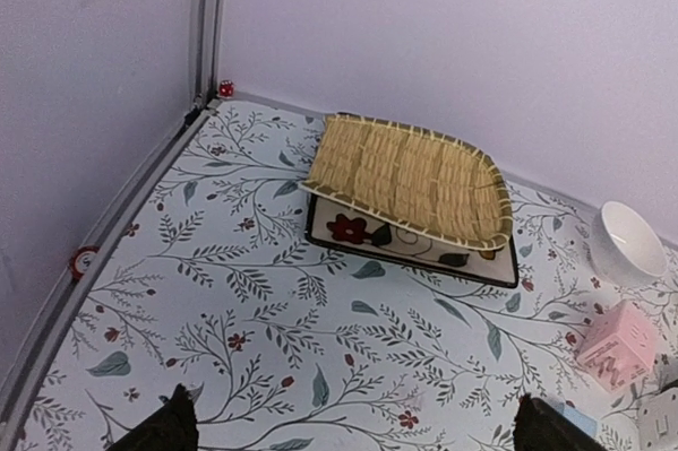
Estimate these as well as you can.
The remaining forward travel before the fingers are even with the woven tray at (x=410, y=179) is 330 millimeters.
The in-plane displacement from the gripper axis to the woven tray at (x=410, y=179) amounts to 57 millimeters right and 39 millimeters down.
